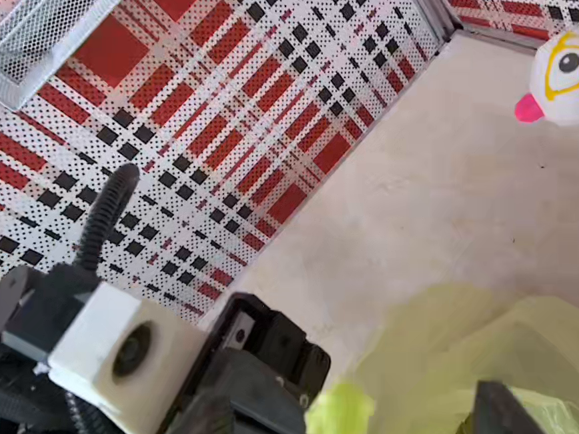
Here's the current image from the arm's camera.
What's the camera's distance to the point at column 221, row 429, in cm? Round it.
Approximately 10 cm.
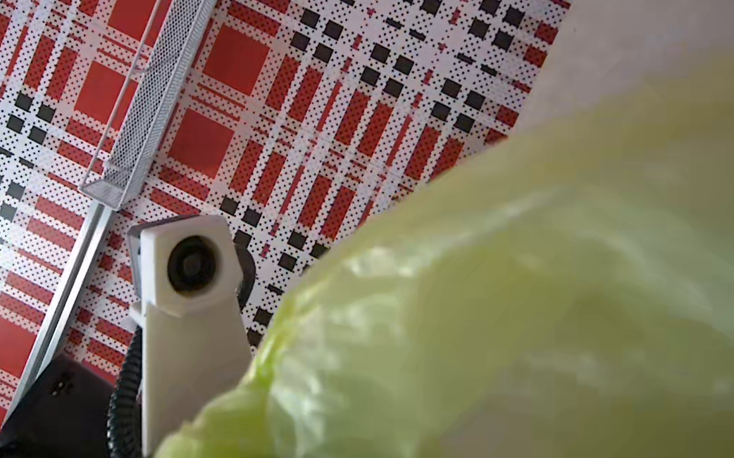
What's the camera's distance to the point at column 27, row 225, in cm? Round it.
Approximately 58 cm.
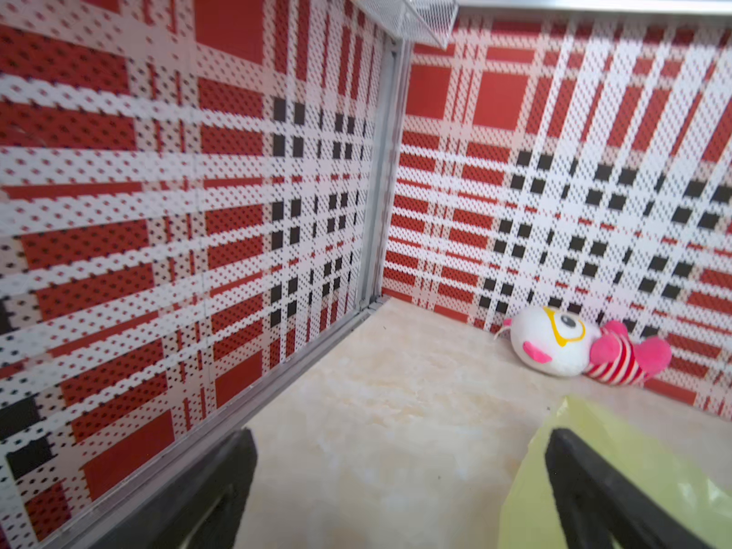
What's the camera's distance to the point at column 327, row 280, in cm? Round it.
Approximately 51 cm.
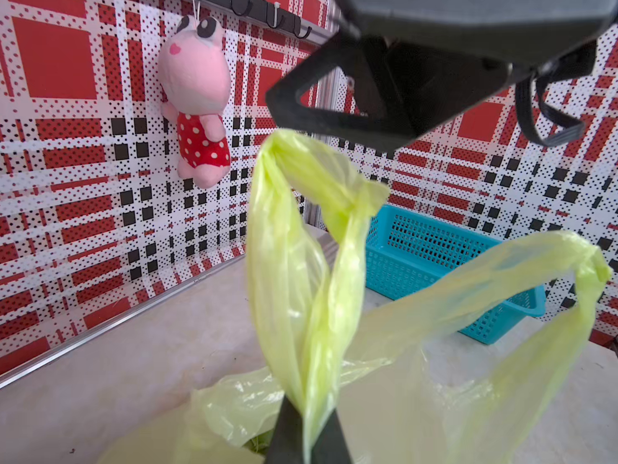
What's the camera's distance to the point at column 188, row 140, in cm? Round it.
Approximately 40 cm.
